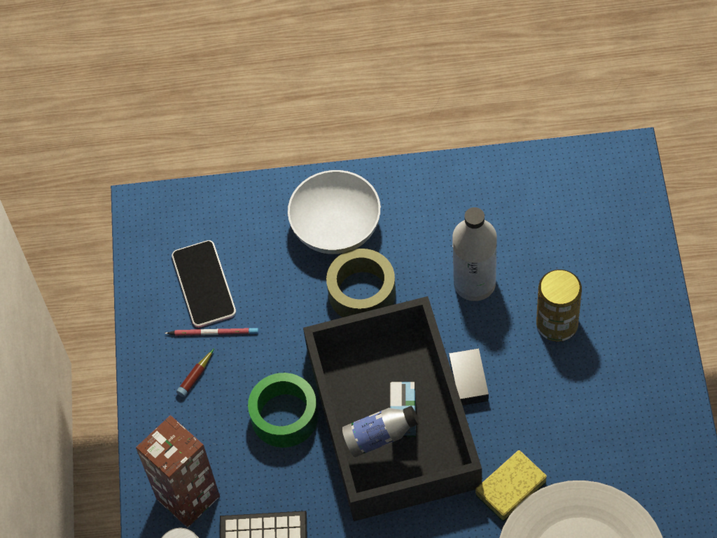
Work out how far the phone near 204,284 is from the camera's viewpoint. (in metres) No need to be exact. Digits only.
3.0

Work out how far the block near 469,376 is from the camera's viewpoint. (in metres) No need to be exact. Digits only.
2.8

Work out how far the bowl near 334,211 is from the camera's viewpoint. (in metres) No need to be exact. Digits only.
3.0

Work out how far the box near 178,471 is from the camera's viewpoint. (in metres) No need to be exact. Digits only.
2.6

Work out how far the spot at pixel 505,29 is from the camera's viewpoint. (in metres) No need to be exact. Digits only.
4.0

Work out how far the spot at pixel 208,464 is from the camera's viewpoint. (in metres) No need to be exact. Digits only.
2.7

